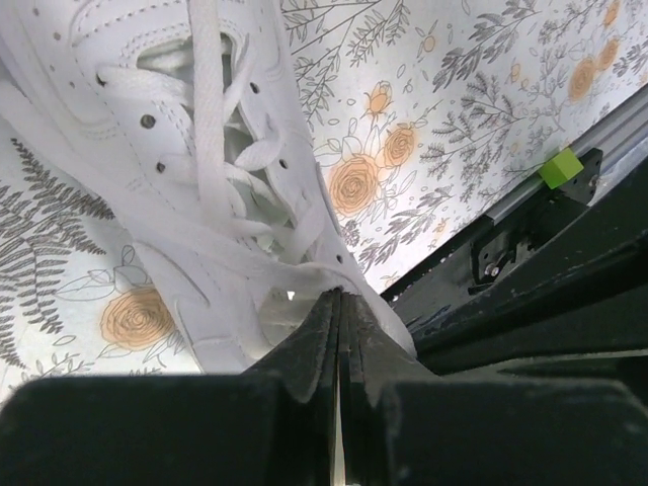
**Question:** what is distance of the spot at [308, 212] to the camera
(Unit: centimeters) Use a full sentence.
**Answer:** The range from the camera to the spot at [308, 212] is 15.1 centimeters.

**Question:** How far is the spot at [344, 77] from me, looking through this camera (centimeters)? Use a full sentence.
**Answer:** From the lens, the spot at [344, 77] is about 24.2 centimeters away.

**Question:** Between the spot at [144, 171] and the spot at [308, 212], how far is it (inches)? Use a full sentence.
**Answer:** The spot at [144, 171] lies at a distance from the spot at [308, 212] of about 2.1 inches.

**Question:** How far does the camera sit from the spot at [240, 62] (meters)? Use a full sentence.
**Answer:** The camera sees the spot at [240, 62] at a depth of 0.134 meters.

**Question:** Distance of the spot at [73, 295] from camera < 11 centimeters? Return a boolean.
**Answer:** False

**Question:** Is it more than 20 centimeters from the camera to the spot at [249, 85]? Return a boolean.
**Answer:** False

